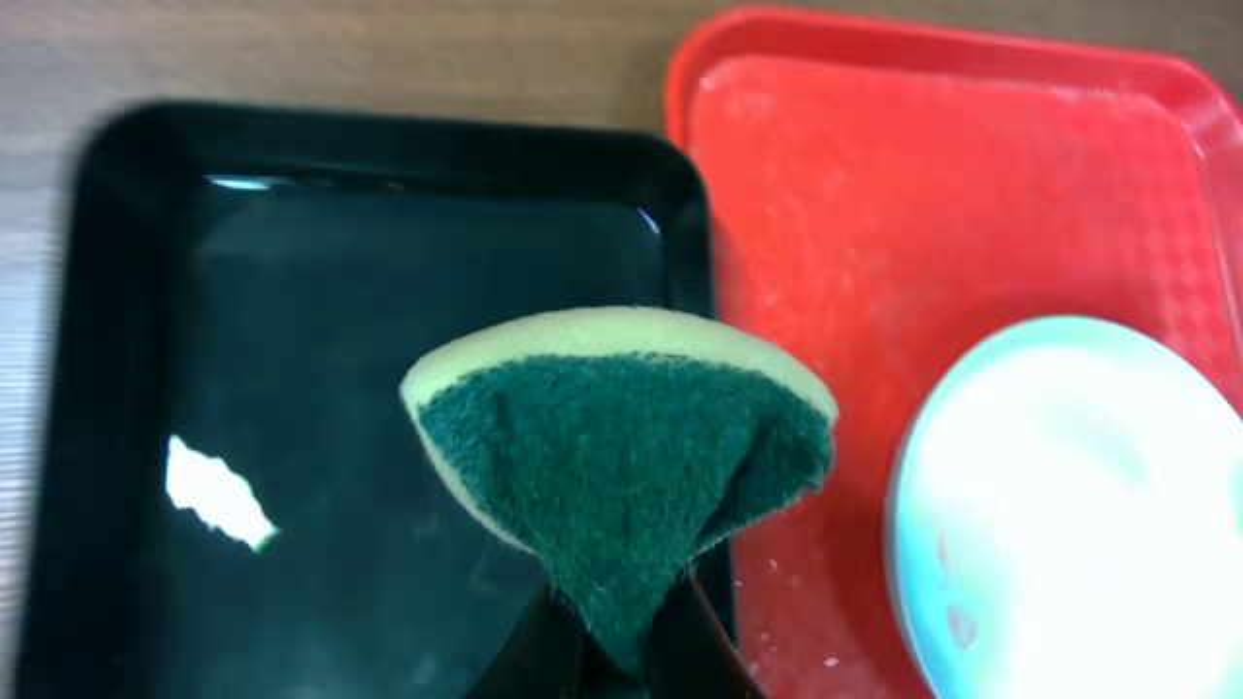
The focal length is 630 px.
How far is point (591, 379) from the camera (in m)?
0.076
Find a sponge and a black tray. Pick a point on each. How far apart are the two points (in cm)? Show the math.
Sponge: at (624, 426), depth ≈ 7.6 cm
Black tray: at (303, 243), depth ≈ 21.8 cm
Gap in the image plane ≈ 12.0 cm
Depth gap = 21.8 - 7.6 = 14.2 cm
Total distance = √(gap in the image plane² + depth gap²) = √(12.0² + 14.2²) = 18.6 cm
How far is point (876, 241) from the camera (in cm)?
26.8
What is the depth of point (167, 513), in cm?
19.4
